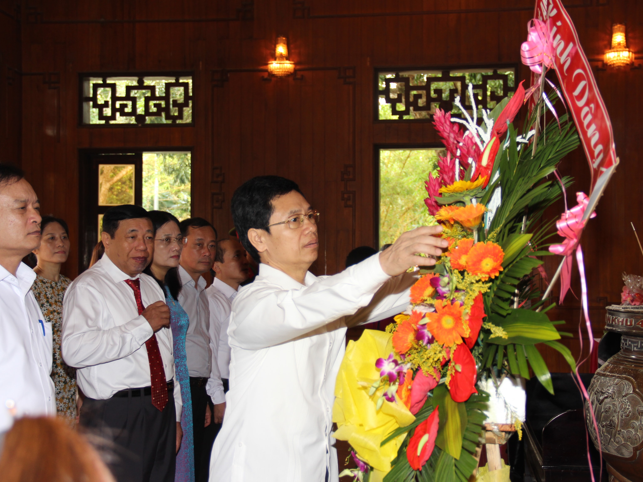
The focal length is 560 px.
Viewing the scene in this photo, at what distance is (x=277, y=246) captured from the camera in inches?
55.6

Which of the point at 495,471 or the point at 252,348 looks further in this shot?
the point at 252,348

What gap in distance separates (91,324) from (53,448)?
6.38 feet

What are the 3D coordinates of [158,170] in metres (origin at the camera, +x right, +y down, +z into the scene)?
(-1.49, -0.64, 5.13)

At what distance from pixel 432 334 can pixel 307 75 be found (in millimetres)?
4307

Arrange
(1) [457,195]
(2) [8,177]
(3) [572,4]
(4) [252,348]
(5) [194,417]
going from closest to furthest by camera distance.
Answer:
(1) [457,195], (4) [252,348], (2) [8,177], (5) [194,417], (3) [572,4]

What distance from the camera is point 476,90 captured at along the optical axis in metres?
4.79

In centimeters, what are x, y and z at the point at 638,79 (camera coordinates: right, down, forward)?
(261, -133, 456)

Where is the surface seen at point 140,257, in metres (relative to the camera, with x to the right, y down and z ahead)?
(-0.79, 0.07, 2.45)

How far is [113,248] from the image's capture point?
2447 millimetres

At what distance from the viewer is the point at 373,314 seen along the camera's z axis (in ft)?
4.83

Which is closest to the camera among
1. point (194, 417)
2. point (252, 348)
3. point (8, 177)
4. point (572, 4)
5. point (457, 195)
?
point (457, 195)

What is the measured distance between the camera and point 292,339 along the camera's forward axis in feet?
4.22

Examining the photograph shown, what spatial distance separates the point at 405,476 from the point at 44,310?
7.30 feet

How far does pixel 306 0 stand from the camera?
4922 mm

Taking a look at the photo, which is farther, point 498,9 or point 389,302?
point 498,9

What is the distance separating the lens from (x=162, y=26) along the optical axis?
16.6 ft

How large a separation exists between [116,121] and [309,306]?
4.55m

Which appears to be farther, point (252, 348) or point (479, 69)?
point (479, 69)

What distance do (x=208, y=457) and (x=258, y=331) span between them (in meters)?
2.19

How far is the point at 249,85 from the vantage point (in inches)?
196

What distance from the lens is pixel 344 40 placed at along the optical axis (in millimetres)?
4876

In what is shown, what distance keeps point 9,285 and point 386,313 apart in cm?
111
